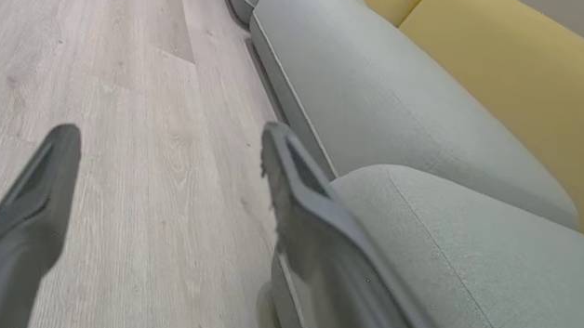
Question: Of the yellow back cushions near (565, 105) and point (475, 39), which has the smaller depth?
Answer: the yellow back cushions near (565, 105)

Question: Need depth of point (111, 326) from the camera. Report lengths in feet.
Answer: 2.1 ft

